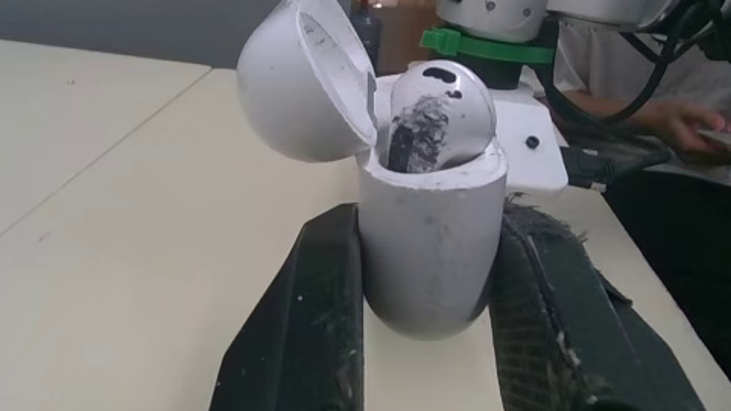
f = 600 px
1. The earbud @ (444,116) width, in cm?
Around 1.4 centimetres
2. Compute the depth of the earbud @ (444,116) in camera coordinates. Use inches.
Around 3.1 inches
